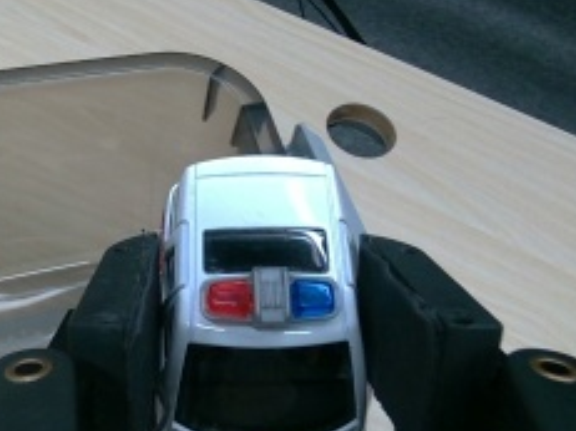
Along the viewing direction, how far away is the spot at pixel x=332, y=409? About 8.0 centimeters.
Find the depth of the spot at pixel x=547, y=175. About 40.5 centimeters.
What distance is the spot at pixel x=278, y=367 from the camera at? About 7.9 centimeters.
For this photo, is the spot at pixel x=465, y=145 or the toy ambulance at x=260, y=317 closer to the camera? The toy ambulance at x=260, y=317.
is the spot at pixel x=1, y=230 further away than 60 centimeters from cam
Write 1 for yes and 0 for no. 0
